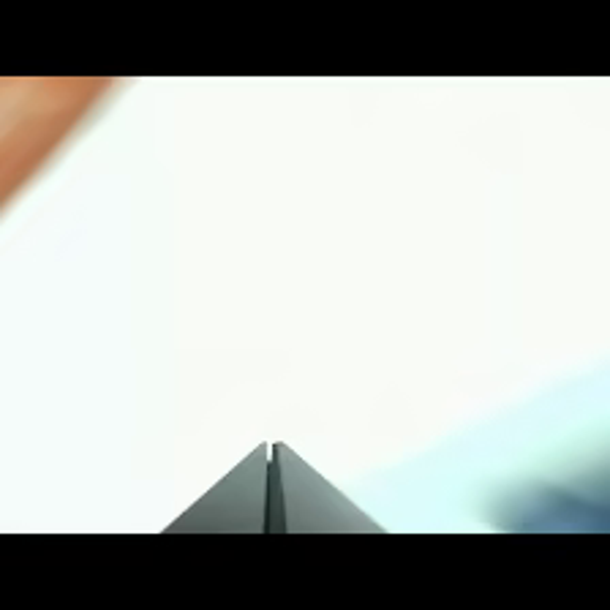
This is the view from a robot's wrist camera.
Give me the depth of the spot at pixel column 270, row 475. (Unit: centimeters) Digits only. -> 17.0
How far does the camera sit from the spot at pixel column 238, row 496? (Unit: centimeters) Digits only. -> 14.9
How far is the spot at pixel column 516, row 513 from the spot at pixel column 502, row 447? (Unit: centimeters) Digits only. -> 4.4
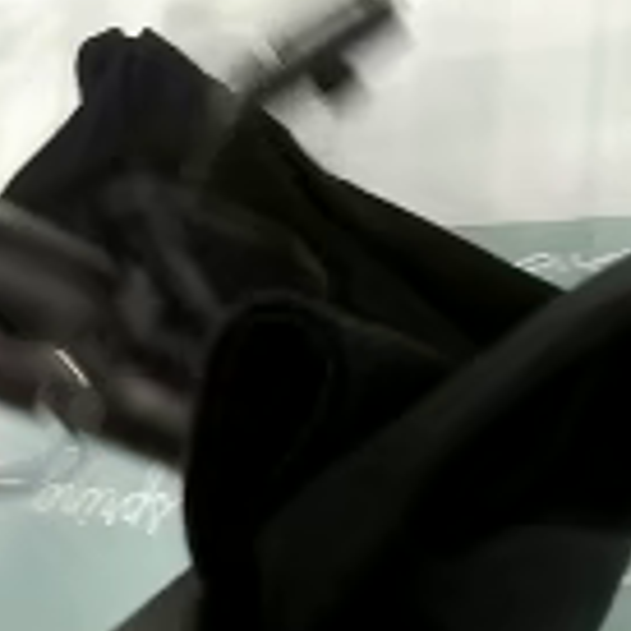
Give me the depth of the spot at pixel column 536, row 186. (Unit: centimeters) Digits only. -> 46.1
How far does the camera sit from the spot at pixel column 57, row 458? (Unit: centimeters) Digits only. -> 57.4
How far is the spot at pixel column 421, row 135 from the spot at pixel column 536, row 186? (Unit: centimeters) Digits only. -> 6.2
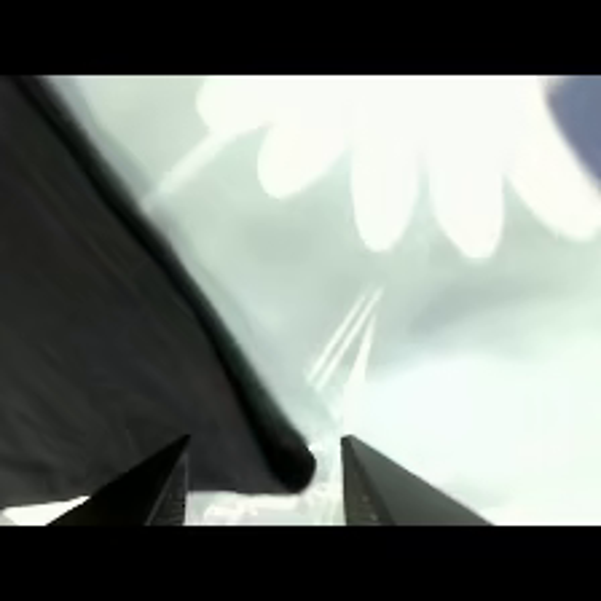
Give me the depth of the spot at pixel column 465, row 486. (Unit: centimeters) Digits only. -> 21.1
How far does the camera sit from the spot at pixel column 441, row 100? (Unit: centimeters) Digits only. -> 13.5
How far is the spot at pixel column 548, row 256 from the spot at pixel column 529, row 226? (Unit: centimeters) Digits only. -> 0.9
